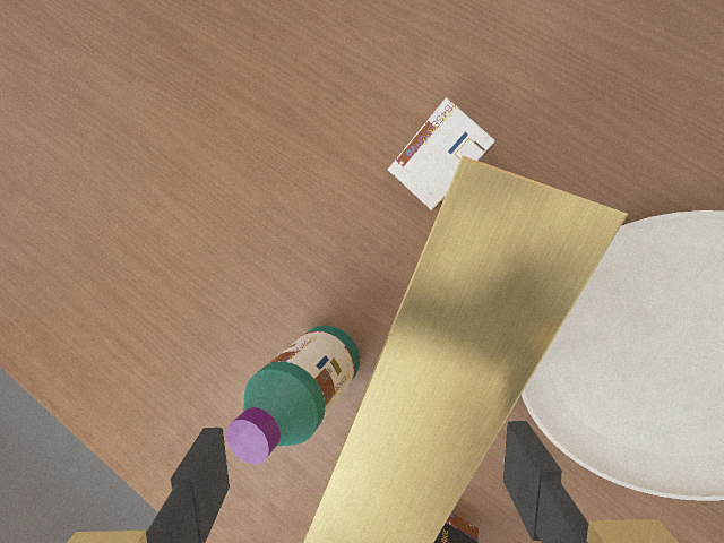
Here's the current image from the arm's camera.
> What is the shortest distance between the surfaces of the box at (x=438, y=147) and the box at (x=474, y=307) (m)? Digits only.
0.004
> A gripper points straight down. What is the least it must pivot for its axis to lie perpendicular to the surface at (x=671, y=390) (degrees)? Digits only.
0
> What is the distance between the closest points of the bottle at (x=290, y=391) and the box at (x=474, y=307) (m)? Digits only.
0.027
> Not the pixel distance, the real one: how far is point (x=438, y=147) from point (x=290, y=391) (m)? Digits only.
0.185
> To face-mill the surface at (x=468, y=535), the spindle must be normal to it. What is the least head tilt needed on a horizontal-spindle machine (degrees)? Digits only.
0
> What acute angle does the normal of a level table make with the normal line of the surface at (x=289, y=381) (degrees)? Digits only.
57
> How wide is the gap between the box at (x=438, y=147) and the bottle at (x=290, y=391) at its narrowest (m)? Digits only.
0.130
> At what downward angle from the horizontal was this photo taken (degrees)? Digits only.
67
